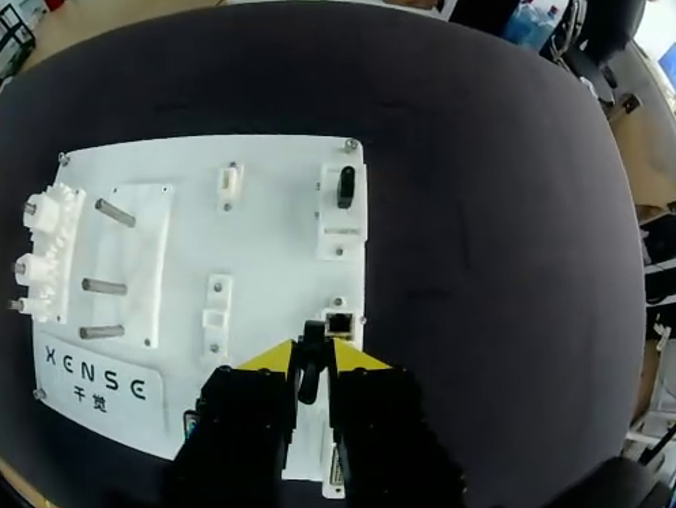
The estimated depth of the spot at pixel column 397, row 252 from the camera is 20 cm.
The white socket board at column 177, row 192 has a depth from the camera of 18 cm.
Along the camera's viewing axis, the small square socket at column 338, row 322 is 17 cm out.
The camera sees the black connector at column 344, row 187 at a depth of 15 cm.
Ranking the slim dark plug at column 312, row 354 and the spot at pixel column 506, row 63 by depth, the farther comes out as the spot at pixel column 506, row 63.
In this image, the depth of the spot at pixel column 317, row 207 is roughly 19 cm.
